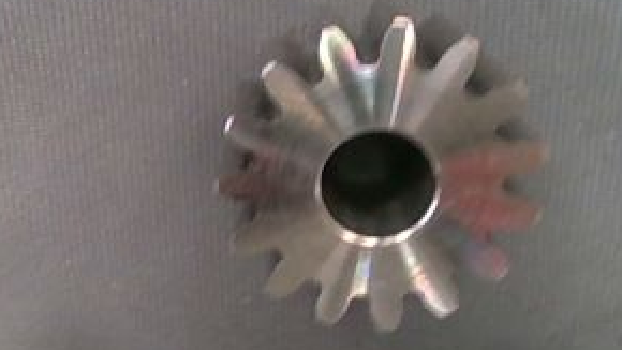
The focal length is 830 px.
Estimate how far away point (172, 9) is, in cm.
12.6
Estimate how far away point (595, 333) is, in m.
0.138
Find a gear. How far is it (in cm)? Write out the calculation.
Location: (378, 168)
Edge pixels: (367, 304), (399, 18)
Apparent size = sqrt((399 - 367)^2 + (304 - 18)^2) = 288 px
True size ≈ 3.8 cm
Depth = focal length * true size / apparent size = 830 * 3.8 / 288 = 11.0 cm
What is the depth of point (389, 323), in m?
0.115
